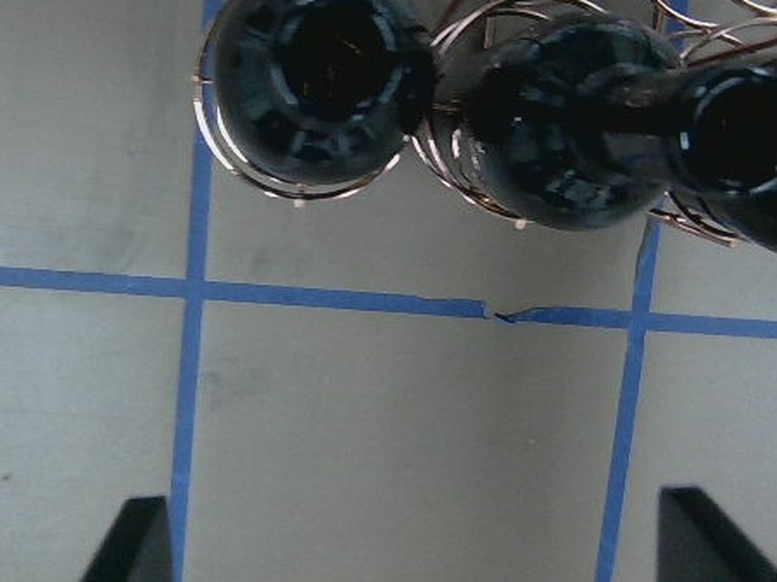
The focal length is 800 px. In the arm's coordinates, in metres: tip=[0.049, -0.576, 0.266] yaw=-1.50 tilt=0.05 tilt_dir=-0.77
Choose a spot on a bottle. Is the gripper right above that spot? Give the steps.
Bottle: pixel (524, 135)
Spot straight below the gripper: (354, 295)
Offset right in the picture ~ 0.047 m
Offset up in the picture ~ 0.077 m
Picture right, in the arm's axes = (cos(yaw), sin(yaw)) = (cos(-1.50), sin(-1.50)) = (0.071, -0.997)
Picture up, in the arm's axes = (-sin(yaw), cos(yaw)) = (0.997, 0.071)
Move = offset right * picture right + offset up * picture up = 0.047 * (0.071, -0.997) + 0.077 * (0.997, 0.071) = (0.080, -0.041) m
New position = tip + move = (0.049, -0.576) + (0.080, -0.041) = (0.129, -0.617) m
Length of the move = sqrt(0.080**2 + (-0.041)**2) = 0.090 m
Lined up (within 0.02 m)? 0.090 >= 0.02, so no
